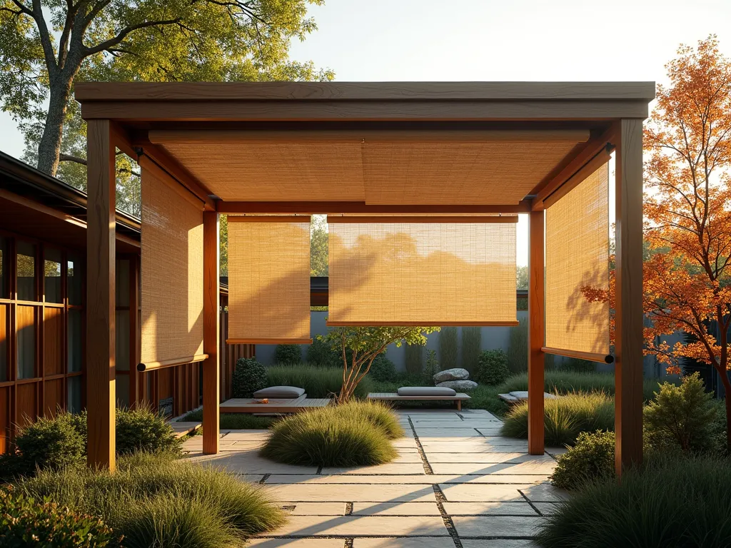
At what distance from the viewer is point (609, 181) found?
15.4 feet

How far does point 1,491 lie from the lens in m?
3.24

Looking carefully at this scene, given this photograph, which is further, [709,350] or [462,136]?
[709,350]

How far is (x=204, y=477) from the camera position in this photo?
4227 millimetres

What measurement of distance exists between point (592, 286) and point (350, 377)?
604 cm

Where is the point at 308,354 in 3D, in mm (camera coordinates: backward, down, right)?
(-16719, 2087, -1475)

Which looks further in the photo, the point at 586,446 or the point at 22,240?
the point at 22,240

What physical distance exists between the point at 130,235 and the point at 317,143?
3776 mm

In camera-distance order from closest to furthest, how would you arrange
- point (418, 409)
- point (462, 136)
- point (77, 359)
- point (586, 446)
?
1. point (462, 136)
2. point (586, 446)
3. point (77, 359)
4. point (418, 409)

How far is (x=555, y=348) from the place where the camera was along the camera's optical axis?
19.0 ft

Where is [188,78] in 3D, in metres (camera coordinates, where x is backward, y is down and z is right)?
(-14.58, -4.42, -4.02)

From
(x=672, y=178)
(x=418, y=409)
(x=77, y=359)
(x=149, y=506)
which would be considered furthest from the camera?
(x=418, y=409)

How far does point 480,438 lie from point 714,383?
5.06 metres

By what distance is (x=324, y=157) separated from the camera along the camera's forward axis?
5066 mm

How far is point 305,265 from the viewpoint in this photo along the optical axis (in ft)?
24.2

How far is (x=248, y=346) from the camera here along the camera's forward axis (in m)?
15.1

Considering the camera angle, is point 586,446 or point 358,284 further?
point 358,284

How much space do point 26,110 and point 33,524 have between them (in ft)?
47.7

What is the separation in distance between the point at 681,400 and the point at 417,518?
8.63ft

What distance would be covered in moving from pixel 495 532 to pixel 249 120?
3157 mm

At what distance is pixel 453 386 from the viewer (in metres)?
14.3

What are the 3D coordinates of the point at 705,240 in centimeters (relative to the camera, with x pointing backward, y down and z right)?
(-611, -32, 323)

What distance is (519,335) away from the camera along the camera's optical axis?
1683 cm
